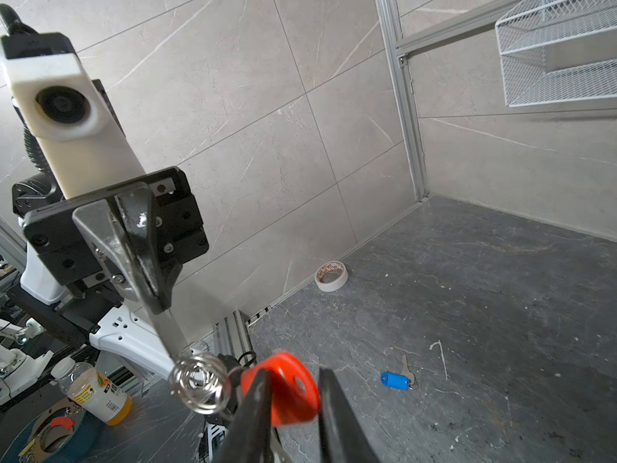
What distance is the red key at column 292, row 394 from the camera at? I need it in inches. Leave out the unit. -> 3.4
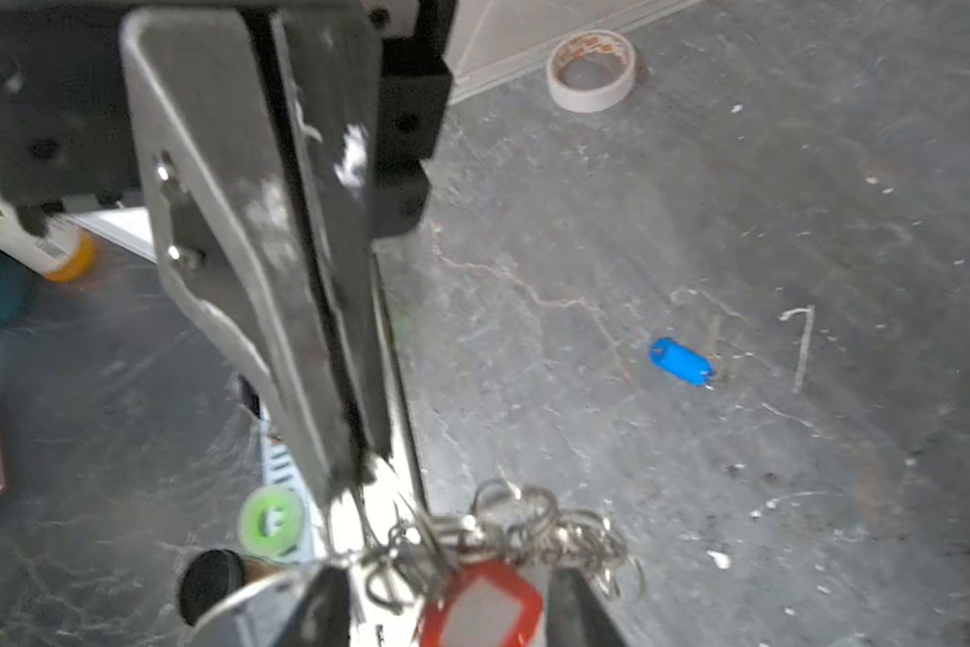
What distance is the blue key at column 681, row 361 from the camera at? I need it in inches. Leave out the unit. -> 18.6
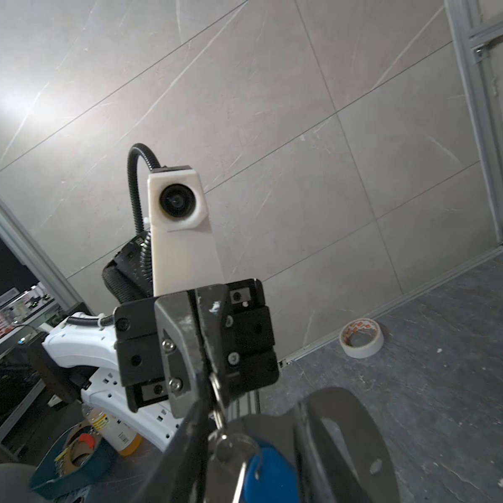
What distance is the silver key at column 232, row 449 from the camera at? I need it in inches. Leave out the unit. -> 4.0
